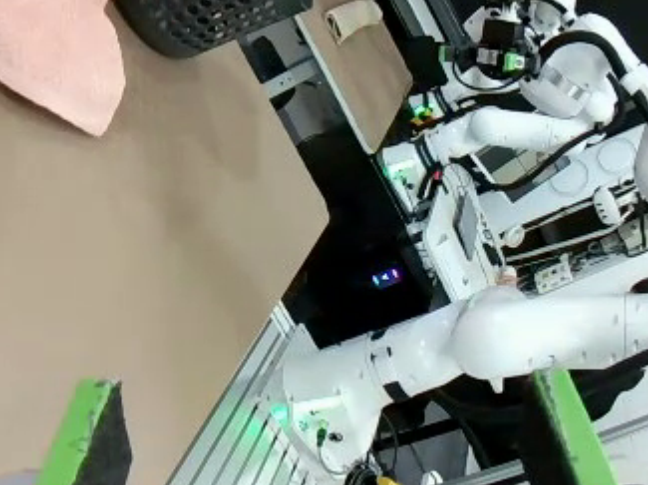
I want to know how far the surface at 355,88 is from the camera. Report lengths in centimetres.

210.7 centimetres from the camera.

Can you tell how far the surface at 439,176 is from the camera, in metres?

About 2.238 metres from the camera.

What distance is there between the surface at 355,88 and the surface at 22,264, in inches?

~64.9 inches

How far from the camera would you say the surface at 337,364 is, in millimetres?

The camera is 1112 millimetres from the surface at 337,364.

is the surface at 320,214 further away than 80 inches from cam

No.

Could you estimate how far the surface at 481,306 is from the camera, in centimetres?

Estimated at 101.9 centimetres.

